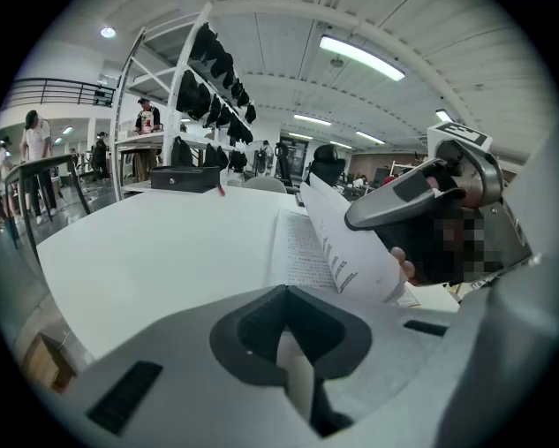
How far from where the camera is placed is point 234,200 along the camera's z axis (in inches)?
15.15

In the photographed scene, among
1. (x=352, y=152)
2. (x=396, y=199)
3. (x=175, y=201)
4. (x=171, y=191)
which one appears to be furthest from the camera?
(x=352, y=152)

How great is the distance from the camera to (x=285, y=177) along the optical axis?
1419mm

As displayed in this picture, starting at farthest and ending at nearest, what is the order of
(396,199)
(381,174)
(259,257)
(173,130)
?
(381,174) > (173,130) > (259,257) > (396,199)

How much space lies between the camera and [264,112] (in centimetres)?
400.6

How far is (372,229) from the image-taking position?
0.098 meters

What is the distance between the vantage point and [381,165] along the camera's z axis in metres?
4.120

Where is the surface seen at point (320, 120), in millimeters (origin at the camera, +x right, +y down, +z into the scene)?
(1240, -3189, 3368)

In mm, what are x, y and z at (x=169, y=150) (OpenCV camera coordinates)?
(-598, -391, 543)

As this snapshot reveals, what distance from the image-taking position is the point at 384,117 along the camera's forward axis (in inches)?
92.27

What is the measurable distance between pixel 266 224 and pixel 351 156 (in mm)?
6200

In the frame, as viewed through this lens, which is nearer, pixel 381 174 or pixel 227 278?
pixel 227 278

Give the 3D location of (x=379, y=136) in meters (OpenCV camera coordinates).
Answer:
(3.704, -3.247, 3.672)

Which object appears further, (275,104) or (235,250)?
(275,104)

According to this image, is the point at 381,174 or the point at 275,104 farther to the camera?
the point at 381,174

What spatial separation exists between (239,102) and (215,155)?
3.194ft

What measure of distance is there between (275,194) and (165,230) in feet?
1.261

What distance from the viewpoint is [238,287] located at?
128 millimetres

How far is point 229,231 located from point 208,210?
0.369 feet

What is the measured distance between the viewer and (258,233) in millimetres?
230

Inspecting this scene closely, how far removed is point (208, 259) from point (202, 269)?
0.019 metres

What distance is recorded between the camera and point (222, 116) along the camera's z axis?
0.944m

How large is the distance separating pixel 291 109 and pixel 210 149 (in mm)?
4234
